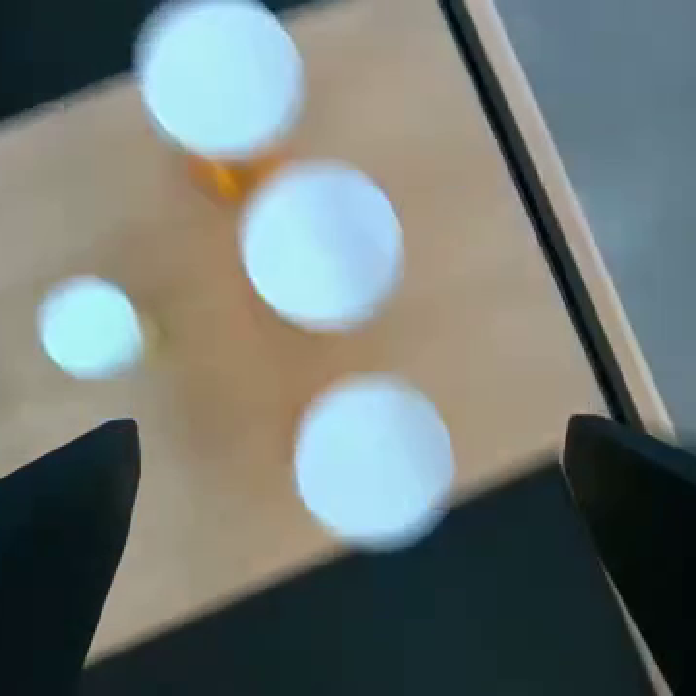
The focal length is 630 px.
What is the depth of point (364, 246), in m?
0.18
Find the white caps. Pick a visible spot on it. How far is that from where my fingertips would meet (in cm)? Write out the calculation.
Where the fingertips would meet: at (368, 452), depth ~ 10.9 cm
White caps: at (321, 240), depth ~ 17.7 cm
Forward = object depth - fingertip depth = 17.7 - 10.9 = 6.8 cm
Right of the fingertips ~ -0.6 cm
Down from the fingertips ~ -4.8 cm
Distance = sqrt(forward**2 + right**2 + down**2) = sqrt(6.8**2 + (-0.6)**2 + (-4.8)**2) = 8.3 cm
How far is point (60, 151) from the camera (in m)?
0.24
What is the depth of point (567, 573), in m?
0.29
